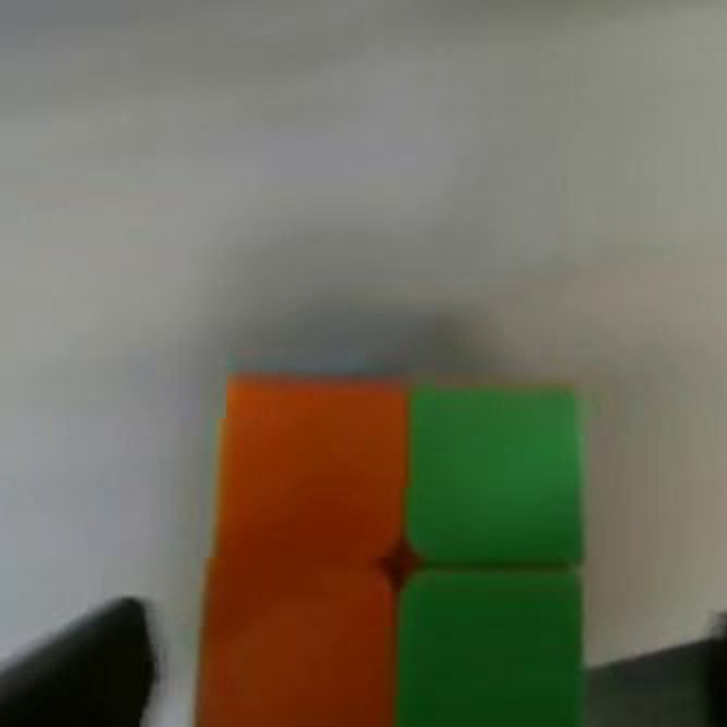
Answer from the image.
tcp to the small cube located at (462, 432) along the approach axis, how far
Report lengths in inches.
Approx. 1.3 in

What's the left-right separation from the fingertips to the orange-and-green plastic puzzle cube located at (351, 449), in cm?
Left 1.5 cm

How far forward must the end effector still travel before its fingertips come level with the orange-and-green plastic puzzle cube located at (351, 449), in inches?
Approx. 1.2 in

